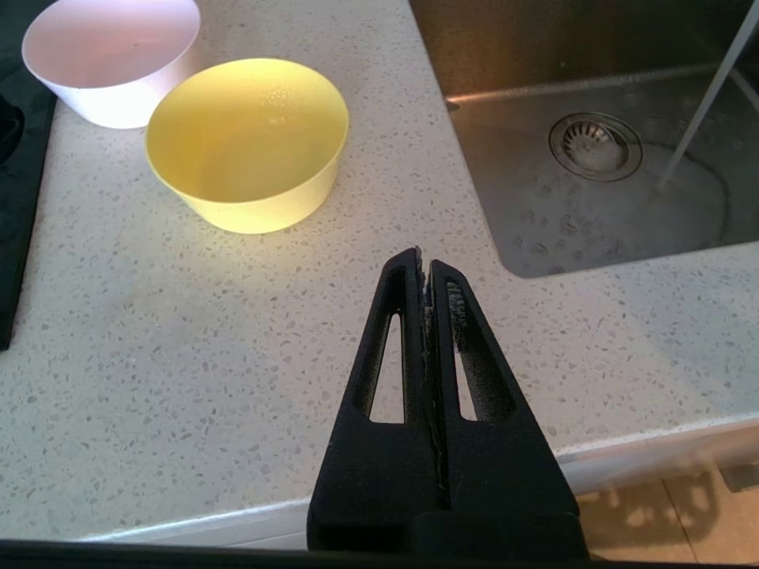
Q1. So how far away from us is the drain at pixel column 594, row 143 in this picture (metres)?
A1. 0.663

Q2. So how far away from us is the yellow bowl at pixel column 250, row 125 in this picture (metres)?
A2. 0.354

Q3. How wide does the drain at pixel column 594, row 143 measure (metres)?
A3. 0.112

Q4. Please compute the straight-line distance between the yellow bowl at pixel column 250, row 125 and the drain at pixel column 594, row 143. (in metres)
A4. 0.484

